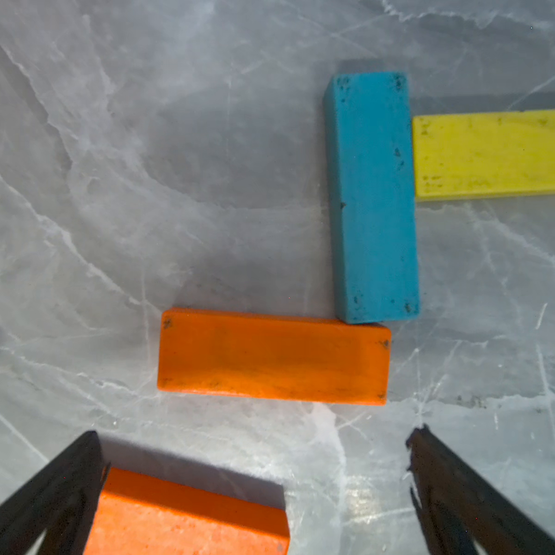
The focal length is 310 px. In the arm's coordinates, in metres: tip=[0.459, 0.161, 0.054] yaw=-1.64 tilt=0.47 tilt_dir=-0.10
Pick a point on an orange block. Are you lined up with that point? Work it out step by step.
Orange block: at (225, 353)
Going straight down, the gripper lands at: (257, 396)
Error right in the picture ≈ -0.012 m
Error up in the picture ≈ 0.021 m
Picture right, in the arm's axes = (cos(yaw), sin(yaw)) = (cos(-1.64), sin(-1.64)) = (-0.069, -0.998)
Picture up, in the arm's axes = (-sin(yaw), cos(yaw)) = (0.998, -0.069)
Move = error right · picture right + error up · picture up = -0.012 · (-0.069, -0.998) + 0.021 · (0.998, -0.069) = (0.022, 0.011) m
Target = tip + move = (0.459, 0.161) + (0.022, 0.011) = (0.481, 0.172) m
Length of the move = √(0.022² + 0.011²) = 0.025 m
Lined up (within 0.02 m)? 0.025 ≥ 0.02, so no
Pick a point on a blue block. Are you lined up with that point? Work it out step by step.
Blue block: at (366, 99)
Going straight down, the gripper lands at: (257, 396)
Error right in the picture ≈ 0.041 m
Error up in the picture ≈ 0.114 m
Picture right, in the arm's axes = (cos(yaw), sin(yaw)) = (cos(-1.64), sin(-1.64)) = (-0.069, -0.998)
Picture up, in the arm's axes = (-sin(yaw), cos(yaw)) = (0.998, -0.069)
Move = error right · picture right + error up · picture up = 0.041 · (-0.069, -0.998) + 0.114 · (0.998, -0.069) = (0.111, -0.049) m
Target = tip + move = (0.459, 0.161) + (0.111, -0.049) = (0.570, 0.112) m
Length of the move = √(0.111² + (-0.049)²) = 0.121 m
Lined up (within 0.02 m)? 0.121 ≥ 0.02, so no
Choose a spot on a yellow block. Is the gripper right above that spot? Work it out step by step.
Yellow block: at (542, 151)
Going straight down, the gripper lands at: (257, 396)
Error right in the picture ≈ 0.112 m
Error up in the picture ≈ 0.096 m
Picture right, in the arm's axes = (cos(yaw), sin(yaw)) = (cos(-1.64), sin(-1.64)) = (-0.069, -0.998)
Picture up, in the arm's axes = (-sin(yaw), cos(yaw)) = (0.998, -0.069)
Move = error right · picture right + error up · picture up = 0.112 · (-0.069, -0.998) + 0.096 · (0.998, -0.069) = (0.088, -0.118) m
Target = tip + move = (0.459, 0.161) + (0.088, -0.118) = (0.547, 0.043) m
Length of the move = √(0.088² + (-0.118)²) = 0.147 m
Lined up (within 0.02 m)? 0.147 ≥ 0.02, so no
